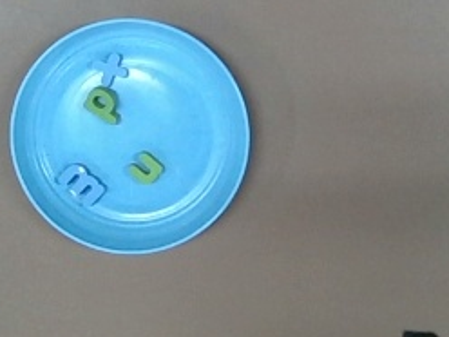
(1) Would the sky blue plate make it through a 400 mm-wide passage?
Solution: yes
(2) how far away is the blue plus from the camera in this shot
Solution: Depth: 594 mm.
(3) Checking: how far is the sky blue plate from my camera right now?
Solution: I'd say 603 mm.
